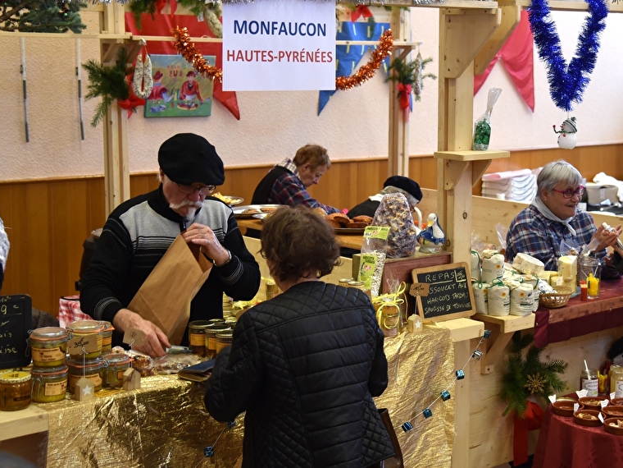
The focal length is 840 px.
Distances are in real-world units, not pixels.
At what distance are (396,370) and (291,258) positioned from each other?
1.02m

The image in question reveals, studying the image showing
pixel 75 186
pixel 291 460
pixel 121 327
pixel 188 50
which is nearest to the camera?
pixel 291 460

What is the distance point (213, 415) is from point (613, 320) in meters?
2.45

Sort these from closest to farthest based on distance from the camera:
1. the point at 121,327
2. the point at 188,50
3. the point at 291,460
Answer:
the point at 291,460 → the point at 121,327 → the point at 188,50

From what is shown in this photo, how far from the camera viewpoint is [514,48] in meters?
9.43

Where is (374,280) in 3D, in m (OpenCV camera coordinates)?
(0.25, 0.19, 3.36)

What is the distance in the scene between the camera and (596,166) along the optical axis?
10.7m

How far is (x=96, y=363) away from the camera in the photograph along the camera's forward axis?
256cm

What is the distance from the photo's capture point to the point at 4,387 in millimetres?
2420

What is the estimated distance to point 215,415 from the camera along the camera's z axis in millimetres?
2326

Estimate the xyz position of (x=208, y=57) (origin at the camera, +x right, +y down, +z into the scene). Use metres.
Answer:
(-0.89, -1.52, 7.31)

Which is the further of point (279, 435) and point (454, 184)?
point (454, 184)

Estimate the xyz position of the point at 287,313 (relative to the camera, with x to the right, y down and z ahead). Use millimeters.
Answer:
(-65, 214, 2272)

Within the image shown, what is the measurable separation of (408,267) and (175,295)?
3.69ft

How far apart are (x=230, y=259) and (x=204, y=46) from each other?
15.7 feet

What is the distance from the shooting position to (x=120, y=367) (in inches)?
103

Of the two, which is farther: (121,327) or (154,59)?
(154,59)

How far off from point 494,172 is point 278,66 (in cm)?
652

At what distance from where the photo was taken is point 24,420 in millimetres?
2376

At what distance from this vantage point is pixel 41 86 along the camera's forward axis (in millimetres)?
6631

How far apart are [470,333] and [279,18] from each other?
4.86ft

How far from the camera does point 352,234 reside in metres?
4.23

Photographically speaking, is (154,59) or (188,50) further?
(154,59)
